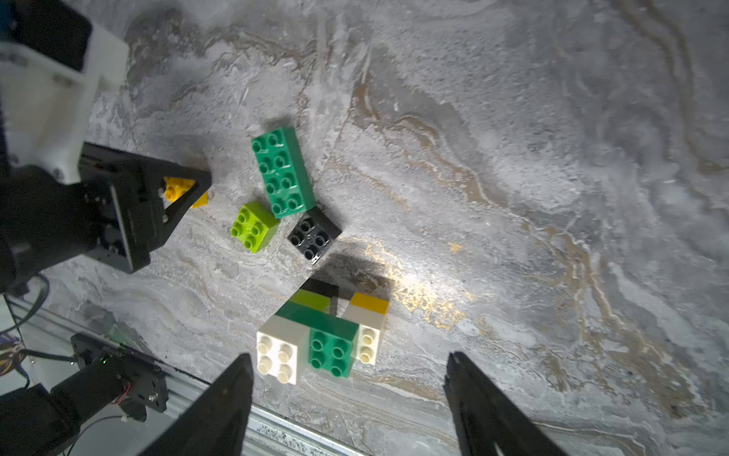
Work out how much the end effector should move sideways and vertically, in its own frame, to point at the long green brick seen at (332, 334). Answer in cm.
left: 1.6 cm, down: 6.0 cm
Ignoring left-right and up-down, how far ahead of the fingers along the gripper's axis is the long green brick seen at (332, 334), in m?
0.066 m
